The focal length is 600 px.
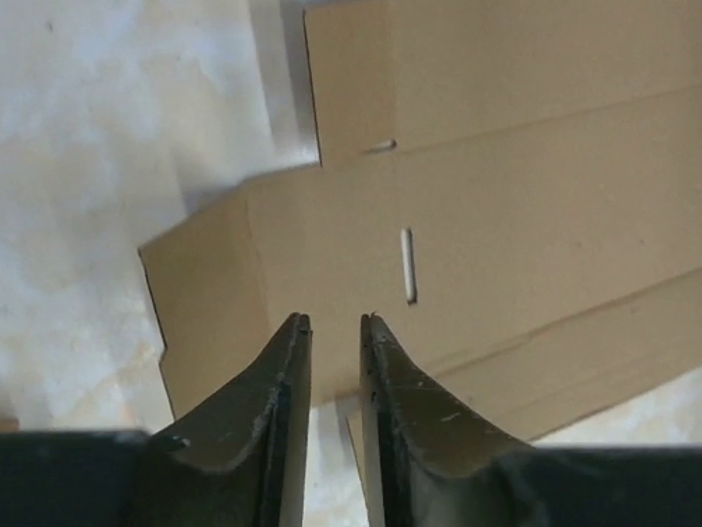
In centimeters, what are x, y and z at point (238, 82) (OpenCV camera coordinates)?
(-3.3, -5.3, 17.5)

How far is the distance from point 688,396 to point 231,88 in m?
0.284

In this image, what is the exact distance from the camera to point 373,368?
109mm

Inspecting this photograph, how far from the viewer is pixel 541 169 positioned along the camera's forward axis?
23.0cm

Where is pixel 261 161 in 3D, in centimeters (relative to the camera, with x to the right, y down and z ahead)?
(-2.8, -3.2, 18.5)

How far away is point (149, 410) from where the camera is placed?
198 mm

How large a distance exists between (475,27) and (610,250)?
118 millimetres

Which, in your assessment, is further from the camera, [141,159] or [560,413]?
[560,413]

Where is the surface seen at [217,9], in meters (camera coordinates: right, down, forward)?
(-0.037, -0.071, 0.166)

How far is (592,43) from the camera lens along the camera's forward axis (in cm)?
22.0

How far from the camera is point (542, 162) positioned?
22.9cm

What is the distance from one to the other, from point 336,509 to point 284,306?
0.317 ft

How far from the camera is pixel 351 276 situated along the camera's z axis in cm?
21.2

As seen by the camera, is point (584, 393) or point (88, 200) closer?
point (88, 200)

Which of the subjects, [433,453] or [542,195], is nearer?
[433,453]

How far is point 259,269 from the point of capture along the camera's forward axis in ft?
0.646

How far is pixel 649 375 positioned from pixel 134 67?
0.884 feet

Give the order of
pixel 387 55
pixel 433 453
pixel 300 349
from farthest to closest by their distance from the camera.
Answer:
pixel 387 55 > pixel 300 349 > pixel 433 453

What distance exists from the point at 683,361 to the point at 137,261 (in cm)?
26.7

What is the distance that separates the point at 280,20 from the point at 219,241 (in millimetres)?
68

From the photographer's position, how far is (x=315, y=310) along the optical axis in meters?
0.210

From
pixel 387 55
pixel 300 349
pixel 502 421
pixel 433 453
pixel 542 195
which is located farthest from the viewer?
pixel 502 421

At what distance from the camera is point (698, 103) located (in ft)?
0.825
